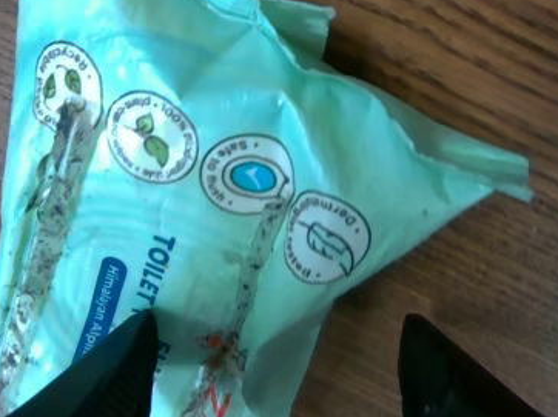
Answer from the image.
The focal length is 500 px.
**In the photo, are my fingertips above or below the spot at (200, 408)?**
above

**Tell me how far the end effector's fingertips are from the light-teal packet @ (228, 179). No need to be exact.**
0.04 m

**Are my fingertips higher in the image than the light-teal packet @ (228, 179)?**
no

